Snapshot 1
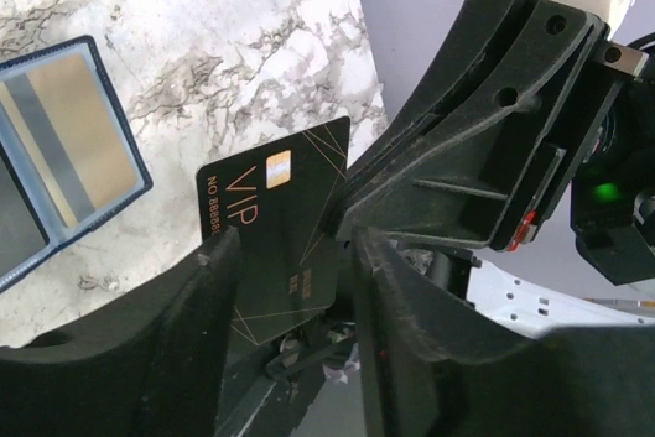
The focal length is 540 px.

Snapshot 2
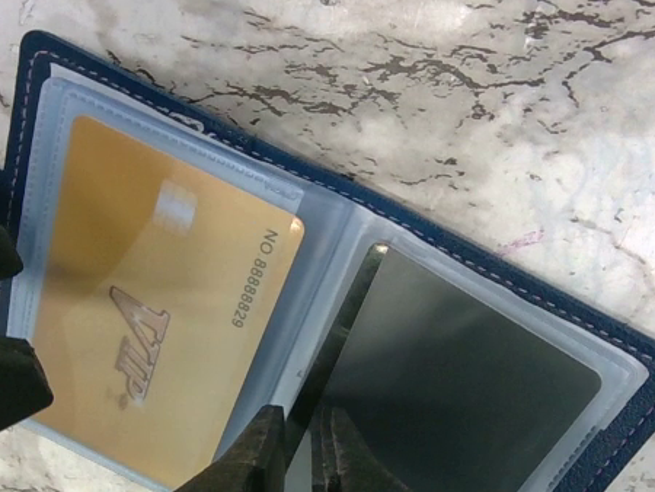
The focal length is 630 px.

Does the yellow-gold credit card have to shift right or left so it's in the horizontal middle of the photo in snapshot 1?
right
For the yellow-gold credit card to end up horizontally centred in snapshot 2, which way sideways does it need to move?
right
